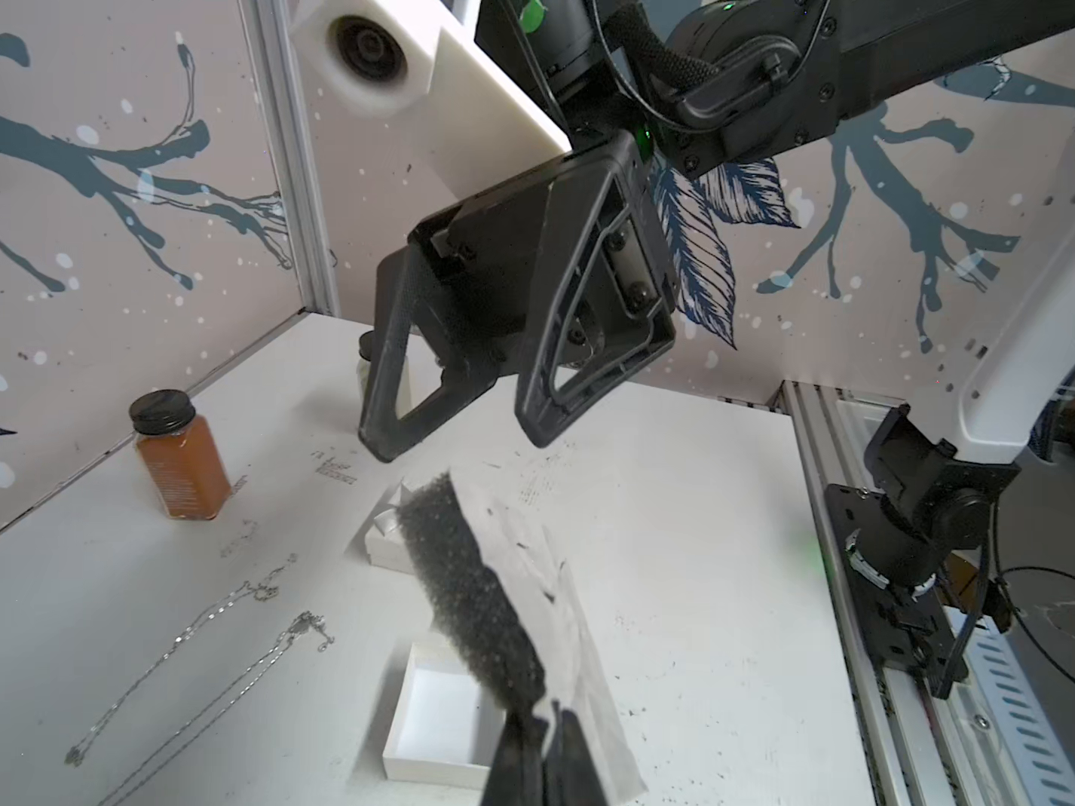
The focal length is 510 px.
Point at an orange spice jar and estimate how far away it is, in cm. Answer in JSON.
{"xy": [176, 441], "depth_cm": 41.0}
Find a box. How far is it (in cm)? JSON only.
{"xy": [448, 721], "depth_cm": 34.8}
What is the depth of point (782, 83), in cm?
20.7
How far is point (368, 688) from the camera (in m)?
0.36
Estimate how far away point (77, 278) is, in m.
0.50
